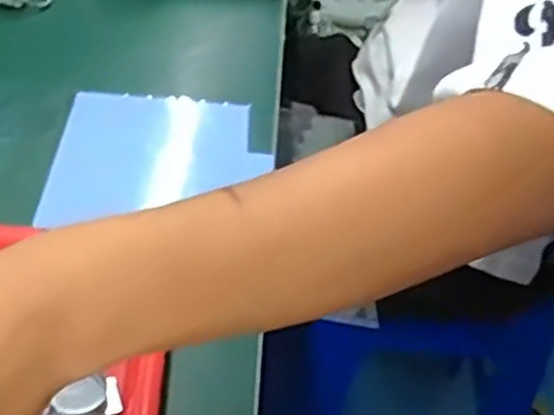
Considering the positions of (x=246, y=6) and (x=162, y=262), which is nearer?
(x=162, y=262)

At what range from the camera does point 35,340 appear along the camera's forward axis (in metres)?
0.263

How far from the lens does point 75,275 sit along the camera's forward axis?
0.886ft

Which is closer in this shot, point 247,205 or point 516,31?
point 247,205

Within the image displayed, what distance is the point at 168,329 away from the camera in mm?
286

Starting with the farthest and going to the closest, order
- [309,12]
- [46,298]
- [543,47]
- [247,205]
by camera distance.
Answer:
[309,12]
[543,47]
[247,205]
[46,298]

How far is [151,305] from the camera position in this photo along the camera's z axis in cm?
28.2

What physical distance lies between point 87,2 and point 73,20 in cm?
2.4

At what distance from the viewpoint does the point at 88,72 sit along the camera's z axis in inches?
30.26

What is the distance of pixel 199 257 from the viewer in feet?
0.940

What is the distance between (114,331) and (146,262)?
29 mm

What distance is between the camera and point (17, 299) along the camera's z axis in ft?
0.853

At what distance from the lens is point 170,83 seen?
79.6cm

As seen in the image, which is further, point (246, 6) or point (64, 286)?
point (246, 6)

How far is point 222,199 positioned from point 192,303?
0.043 m

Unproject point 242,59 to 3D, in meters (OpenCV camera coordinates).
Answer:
(-0.038, -0.160, 0.792)

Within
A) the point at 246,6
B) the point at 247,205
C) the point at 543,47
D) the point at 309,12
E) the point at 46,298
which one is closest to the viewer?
the point at 46,298

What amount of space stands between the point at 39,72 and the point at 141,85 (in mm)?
109

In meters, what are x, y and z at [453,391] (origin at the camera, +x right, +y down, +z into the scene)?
(0.292, 0.308, 1.280)

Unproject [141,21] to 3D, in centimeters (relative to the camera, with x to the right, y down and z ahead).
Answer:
(-14.5, -19.8, 76.9)

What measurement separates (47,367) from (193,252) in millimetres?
69

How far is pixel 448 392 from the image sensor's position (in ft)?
4.201
